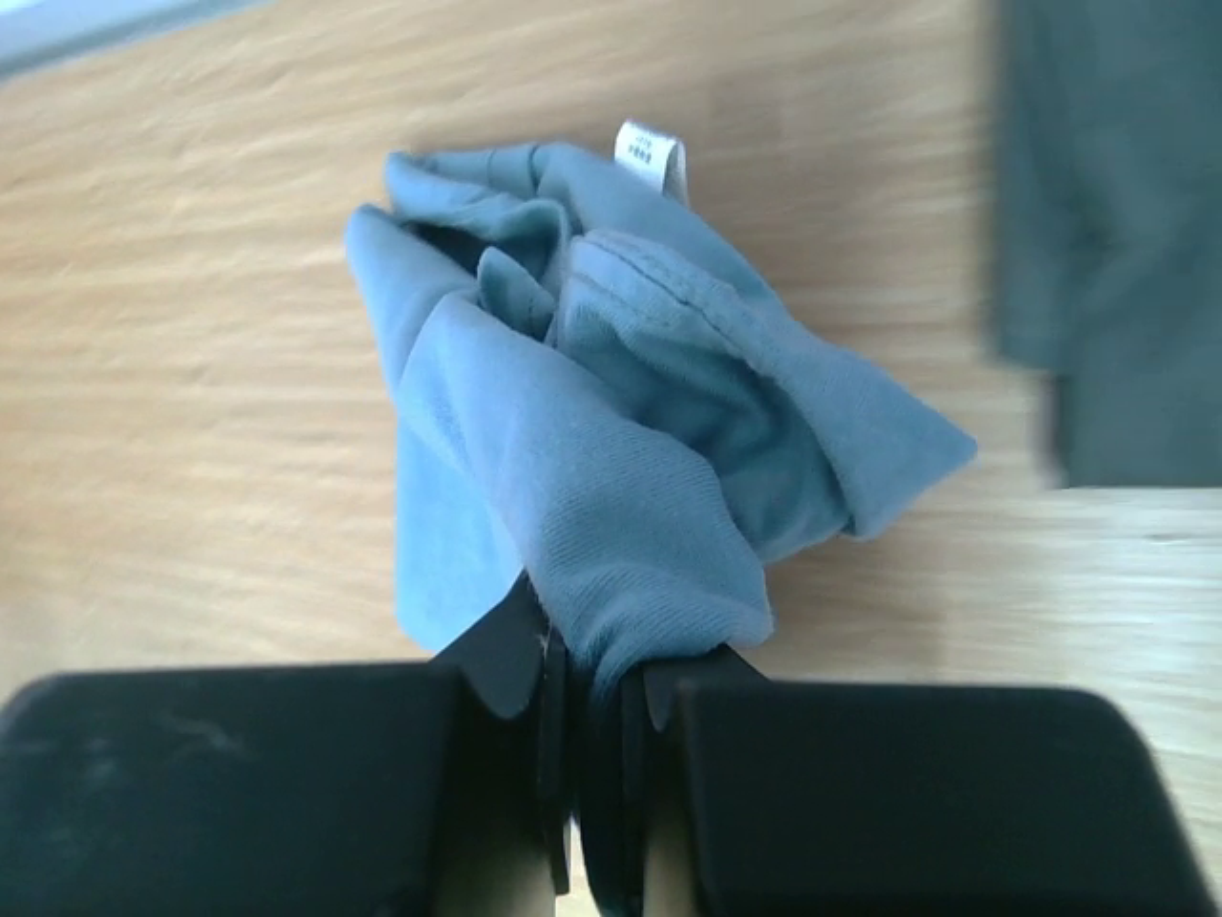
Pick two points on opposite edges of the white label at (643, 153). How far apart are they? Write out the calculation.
Real size ~ 2.8 cm
Opposite edges: (615, 141), (686, 173)
Size in the image = sqrt((686 - 615)**2 + (173 - 141)**2) = 78 px
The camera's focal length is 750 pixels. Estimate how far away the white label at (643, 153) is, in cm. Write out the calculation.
Depth = focal length * real size / size in the image = 750 * 2.8 / 78 = 26.9 cm
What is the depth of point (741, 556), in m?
0.110
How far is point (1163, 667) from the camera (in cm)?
23.3
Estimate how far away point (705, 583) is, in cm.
10.5
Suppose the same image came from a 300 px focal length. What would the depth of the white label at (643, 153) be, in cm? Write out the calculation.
Depth = focal length * real size / size in the image = 300 * 2.8 / 78 = 10.8 cm
